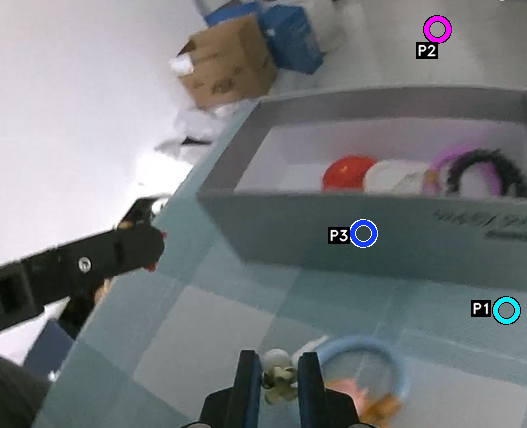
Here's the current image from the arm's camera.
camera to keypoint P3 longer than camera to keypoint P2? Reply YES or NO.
NO

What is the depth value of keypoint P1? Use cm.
14.2 centimeters

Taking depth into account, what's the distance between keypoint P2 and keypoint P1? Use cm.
161.3 centimeters

